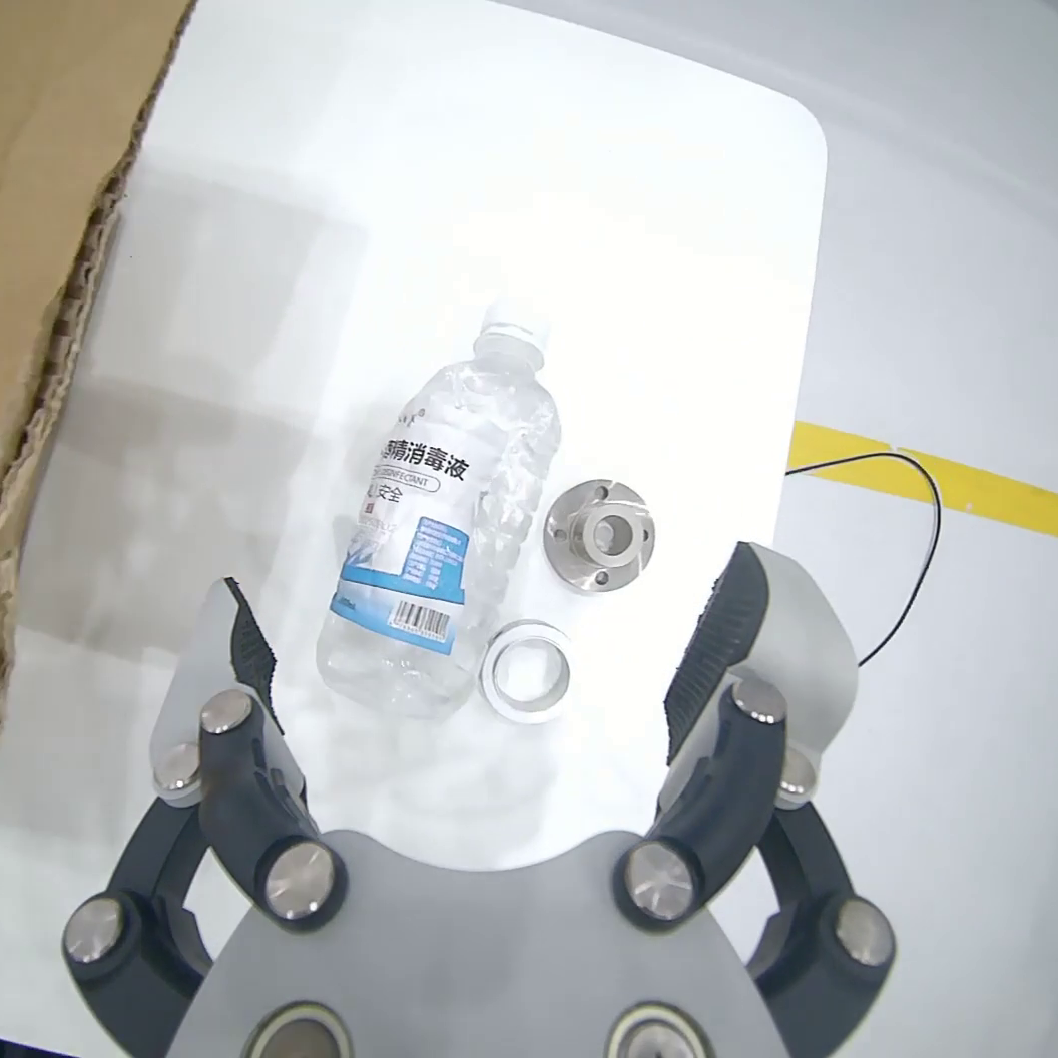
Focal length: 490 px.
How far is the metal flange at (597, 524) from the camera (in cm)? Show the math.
True size ≈ 5.8 cm
Endpoints: (594, 480), (604, 592)
Size in the image = √((604 - 594)² + (592 - 480)²) = 112 px
Depth = focal length × true size / size in the image = 490 × 5.8 / 112 = 25.4 cm
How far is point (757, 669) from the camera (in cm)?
8.0
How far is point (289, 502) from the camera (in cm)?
23.5
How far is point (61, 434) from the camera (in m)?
0.222
